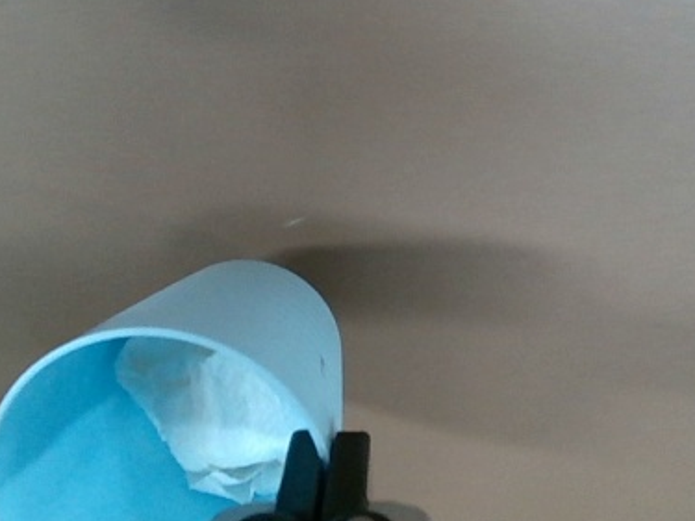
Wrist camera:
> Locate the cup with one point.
(97, 444)
